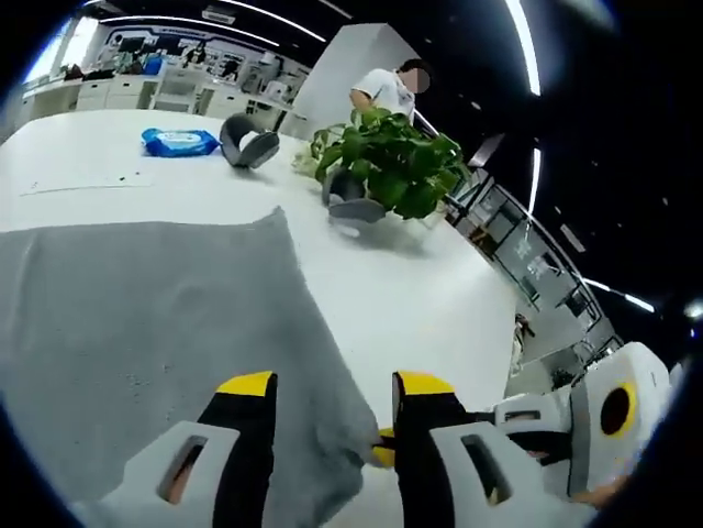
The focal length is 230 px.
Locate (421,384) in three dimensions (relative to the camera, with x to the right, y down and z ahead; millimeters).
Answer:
(32, 48, 83)

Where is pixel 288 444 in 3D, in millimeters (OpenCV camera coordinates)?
(-41, 132, 134)

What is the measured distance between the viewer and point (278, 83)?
2.48 m

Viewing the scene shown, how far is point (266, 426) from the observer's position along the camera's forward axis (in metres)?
0.06

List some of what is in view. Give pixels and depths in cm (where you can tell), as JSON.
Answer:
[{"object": "grey pot", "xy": [358, 209], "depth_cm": 41.4}, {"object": "grey towel", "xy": [143, 319]}, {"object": "blue packet", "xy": [179, 141], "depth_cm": 33.8}, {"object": "white table", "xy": [439, 297], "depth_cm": 46.9}, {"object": "person", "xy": [385, 86], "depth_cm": 108.6}]

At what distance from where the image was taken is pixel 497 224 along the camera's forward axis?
16.285ft

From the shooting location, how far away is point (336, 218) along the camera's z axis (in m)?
0.45

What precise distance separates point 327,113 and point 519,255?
540.2 cm

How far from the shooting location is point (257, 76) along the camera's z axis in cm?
218.4

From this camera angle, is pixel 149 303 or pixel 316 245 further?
pixel 316 245

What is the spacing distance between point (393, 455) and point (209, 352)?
0.503ft

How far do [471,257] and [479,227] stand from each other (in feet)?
17.23

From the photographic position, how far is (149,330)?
134mm

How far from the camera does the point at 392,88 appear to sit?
43.75 inches

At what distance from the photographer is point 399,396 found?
0.08 meters

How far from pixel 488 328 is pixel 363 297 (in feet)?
1.37

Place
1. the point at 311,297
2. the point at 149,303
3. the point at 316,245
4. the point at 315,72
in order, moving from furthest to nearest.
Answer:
1. the point at 315,72
2. the point at 316,245
3. the point at 311,297
4. the point at 149,303

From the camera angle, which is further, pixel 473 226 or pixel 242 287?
pixel 473 226
